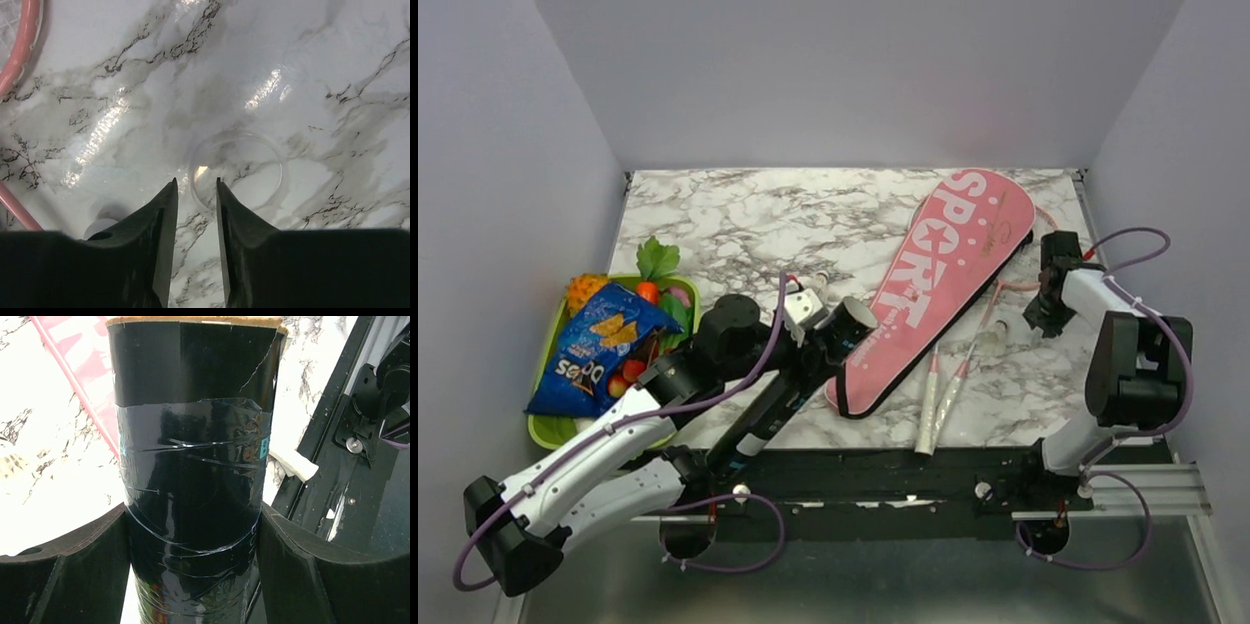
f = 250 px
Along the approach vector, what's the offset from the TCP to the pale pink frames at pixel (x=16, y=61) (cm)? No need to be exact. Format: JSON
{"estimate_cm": 3}

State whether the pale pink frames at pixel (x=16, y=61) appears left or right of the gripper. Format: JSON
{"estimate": "left"}

